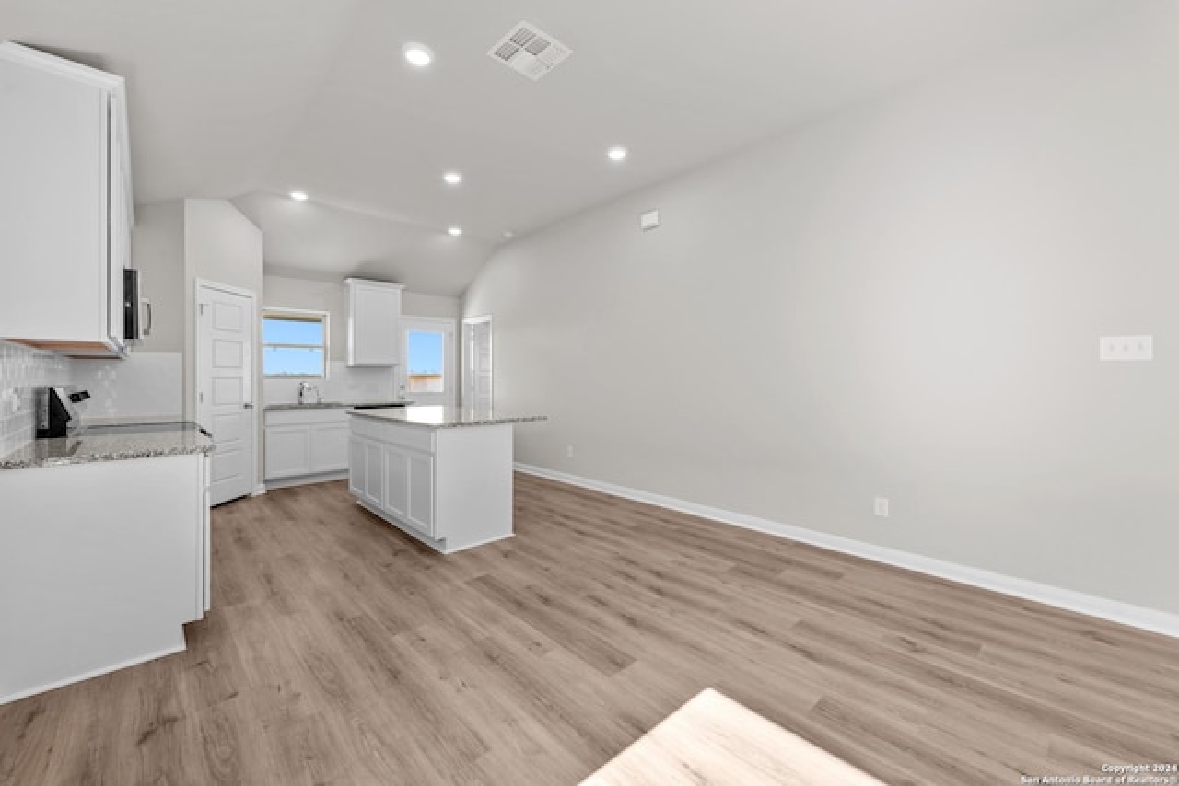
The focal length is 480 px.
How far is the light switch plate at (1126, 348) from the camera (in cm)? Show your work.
Edges: (1099, 349), (1153, 347)
Actual size: about 27.8 cm
Size in pixels = sqrt((1153 - 1099)^2 + (349 - 347)^2) = 54 px
Depth = focal length * actual size / size in pixels = 480 * 27.8 / 54 = 247.1 cm
